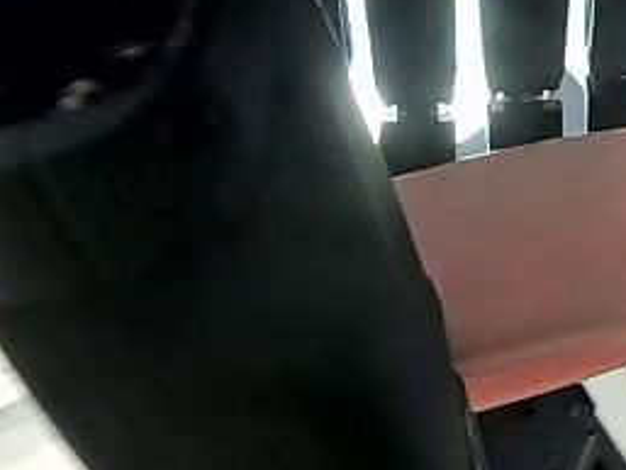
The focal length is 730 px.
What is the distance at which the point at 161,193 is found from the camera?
5.2 centimetres

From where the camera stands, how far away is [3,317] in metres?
0.06

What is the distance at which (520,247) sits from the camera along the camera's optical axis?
0.10 metres

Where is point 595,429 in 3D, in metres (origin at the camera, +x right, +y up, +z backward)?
(0.204, -0.144, -0.516)

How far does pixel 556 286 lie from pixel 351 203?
52mm

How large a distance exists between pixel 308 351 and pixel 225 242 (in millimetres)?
12

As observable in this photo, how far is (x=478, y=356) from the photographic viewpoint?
0.326ft

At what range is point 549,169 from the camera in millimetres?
97

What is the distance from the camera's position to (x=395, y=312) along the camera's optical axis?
0.06 metres

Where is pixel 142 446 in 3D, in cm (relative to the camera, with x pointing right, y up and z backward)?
(-1.3, -1.7, -6.4)

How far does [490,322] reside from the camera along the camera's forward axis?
9.9 centimetres

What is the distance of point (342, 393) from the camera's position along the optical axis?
6.3 centimetres

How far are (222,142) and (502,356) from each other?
6.3cm

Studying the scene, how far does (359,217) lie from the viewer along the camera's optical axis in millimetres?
59

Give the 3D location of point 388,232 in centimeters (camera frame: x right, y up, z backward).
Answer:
(0.6, 0.0, -6.2)
